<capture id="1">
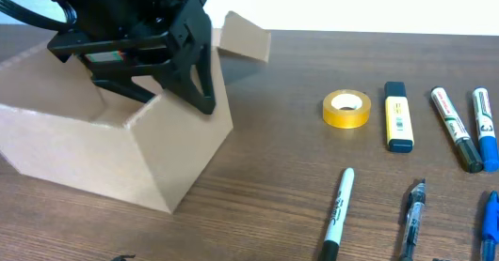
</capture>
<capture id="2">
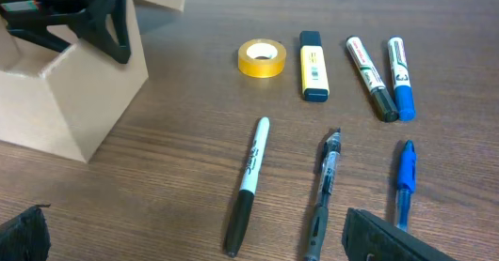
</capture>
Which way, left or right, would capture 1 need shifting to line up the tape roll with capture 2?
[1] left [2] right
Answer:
[1] left
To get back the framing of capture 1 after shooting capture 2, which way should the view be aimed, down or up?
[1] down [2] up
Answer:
[2] up
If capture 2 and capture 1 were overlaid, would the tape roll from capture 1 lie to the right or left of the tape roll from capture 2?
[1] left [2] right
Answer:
[2] right
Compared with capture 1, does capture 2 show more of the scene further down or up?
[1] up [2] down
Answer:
[2] down
